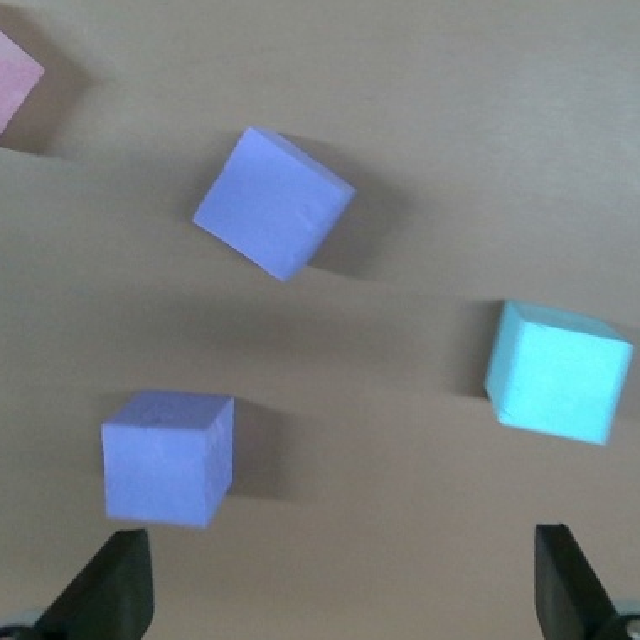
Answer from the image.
can u tell if the purple block at (273, 202) is left or right of gripper
Tell me briefly.
Answer: Easy: left.
Figure out whether the light blue cube at (558, 369) lies left or right of the hand. Answer in a sentence.
Answer: That's right.
Tell me how far into the scene the purple block at (273, 202) sits, measured from the camera. Measure in meters. Tell me briefly.
Answer: Roughly 0.340 meters.
